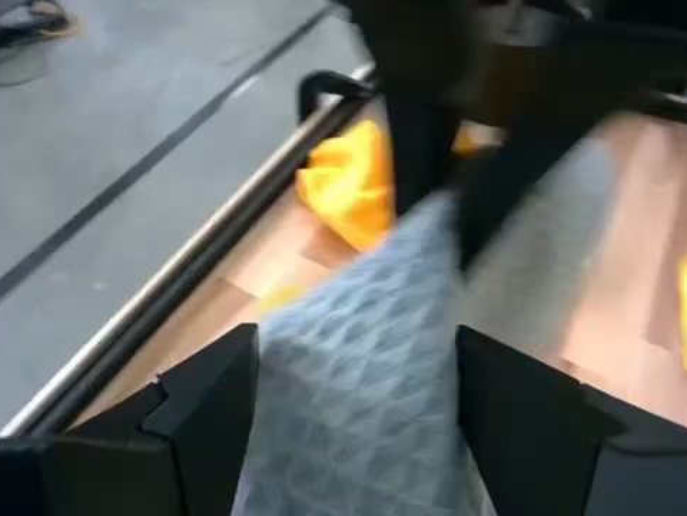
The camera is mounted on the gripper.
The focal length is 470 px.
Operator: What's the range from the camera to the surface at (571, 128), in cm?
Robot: 9.1 cm
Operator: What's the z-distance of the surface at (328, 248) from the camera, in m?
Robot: 0.406 m
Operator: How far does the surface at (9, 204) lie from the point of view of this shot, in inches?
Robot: 66.7 in
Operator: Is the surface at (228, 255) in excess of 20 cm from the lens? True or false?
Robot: True
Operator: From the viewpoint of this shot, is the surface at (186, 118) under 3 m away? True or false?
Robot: True
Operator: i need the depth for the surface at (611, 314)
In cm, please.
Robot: 36.2 cm
